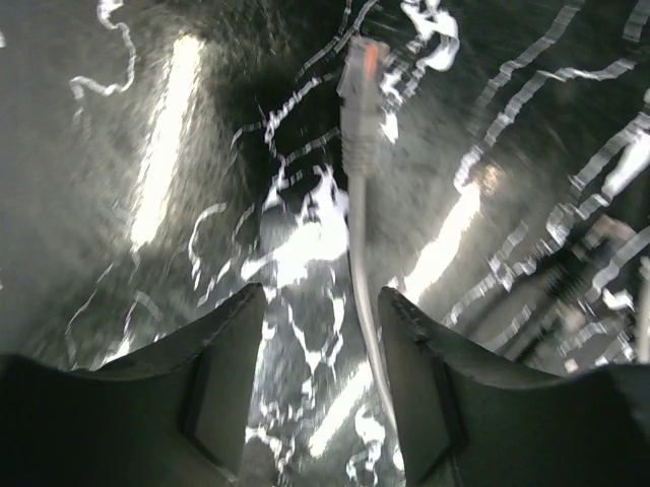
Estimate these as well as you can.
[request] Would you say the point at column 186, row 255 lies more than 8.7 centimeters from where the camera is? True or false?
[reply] true
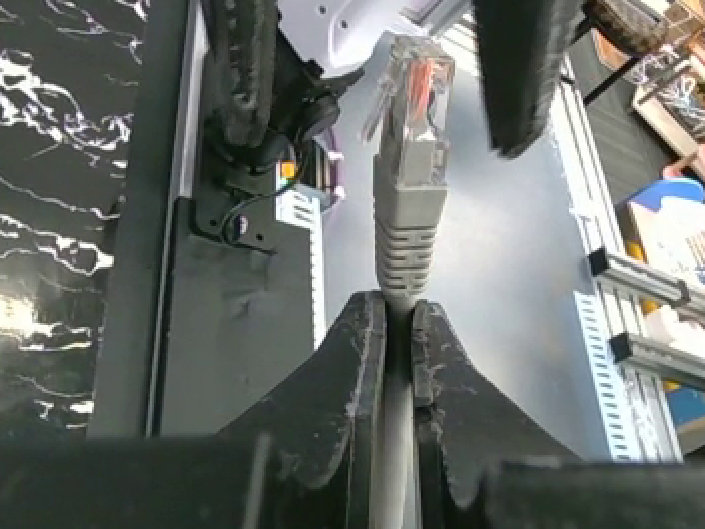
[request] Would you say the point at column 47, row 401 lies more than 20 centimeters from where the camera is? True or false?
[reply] true
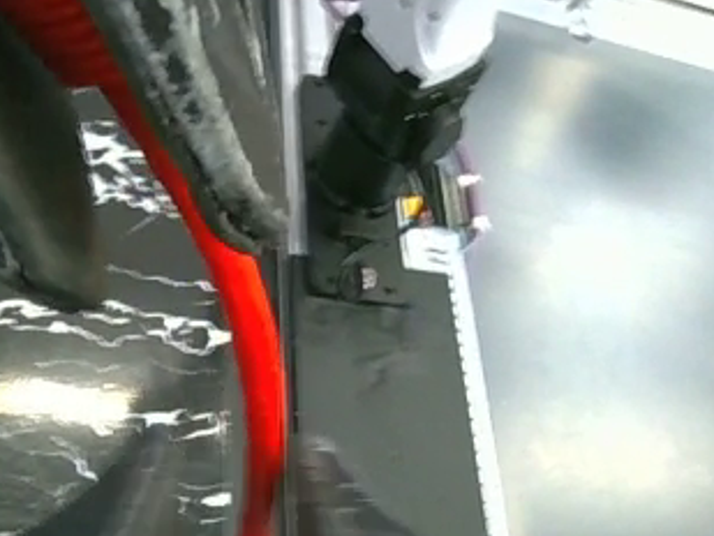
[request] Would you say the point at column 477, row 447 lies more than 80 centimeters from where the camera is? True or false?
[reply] false
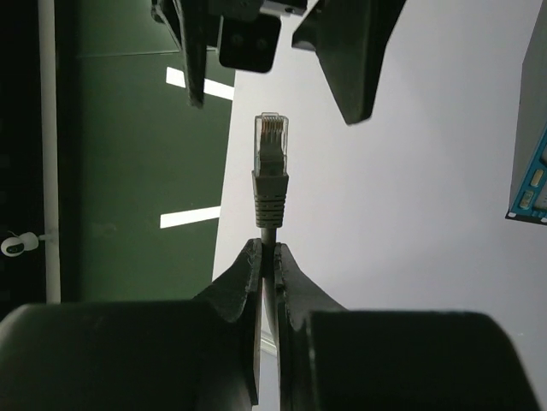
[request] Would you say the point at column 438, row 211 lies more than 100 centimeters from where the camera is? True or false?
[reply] false
